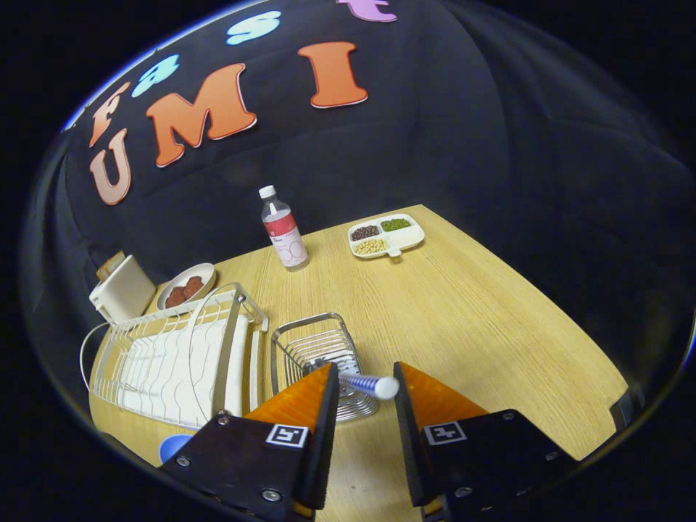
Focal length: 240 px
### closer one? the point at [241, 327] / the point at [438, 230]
point at [241, 327]

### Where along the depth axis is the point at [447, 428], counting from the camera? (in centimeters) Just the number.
6.0

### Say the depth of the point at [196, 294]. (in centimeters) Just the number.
42.3

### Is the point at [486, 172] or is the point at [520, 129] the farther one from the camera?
point at [486, 172]

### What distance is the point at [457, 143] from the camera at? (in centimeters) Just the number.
55.0

